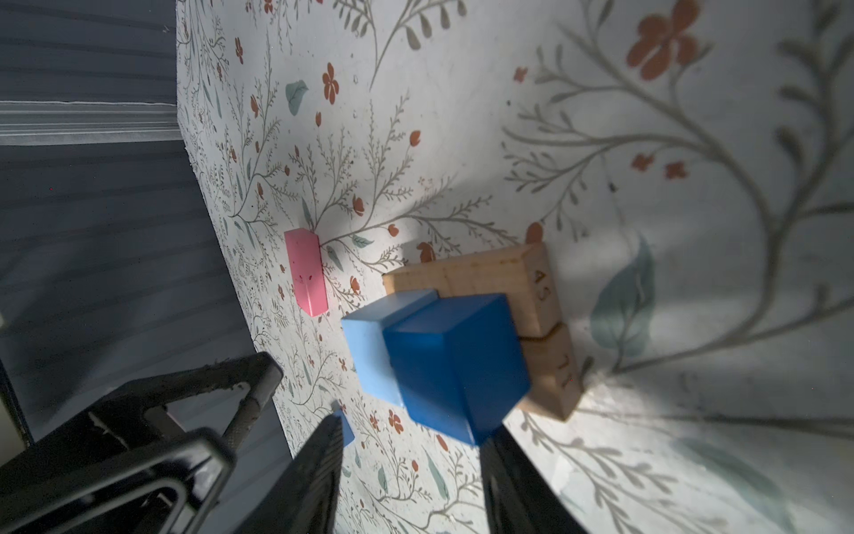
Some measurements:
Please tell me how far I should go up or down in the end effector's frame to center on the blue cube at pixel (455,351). It's 0.034 m up.
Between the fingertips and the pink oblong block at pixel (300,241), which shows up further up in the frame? In the frame, the pink oblong block at pixel (300,241) appears further up.
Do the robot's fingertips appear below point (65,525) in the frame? No.
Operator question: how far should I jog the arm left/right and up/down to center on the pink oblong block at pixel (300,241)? Slide 0.079 m to the left and 0.000 m up.
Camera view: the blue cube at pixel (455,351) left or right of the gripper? Easy: right.
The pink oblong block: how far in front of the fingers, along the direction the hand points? The pink oblong block: 0.141 m.
